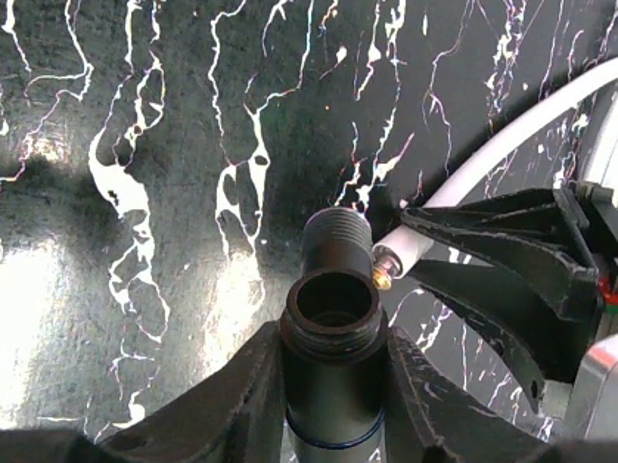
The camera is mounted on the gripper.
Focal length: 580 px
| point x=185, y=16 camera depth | 22.9 centimeters |
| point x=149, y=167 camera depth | 23.2 centimeters |
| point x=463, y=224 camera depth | 28.7 centimeters |
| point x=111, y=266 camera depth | 23.0 centimeters |
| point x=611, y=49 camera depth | 42.6 centimeters |
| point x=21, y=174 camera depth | 20.5 centimeters |
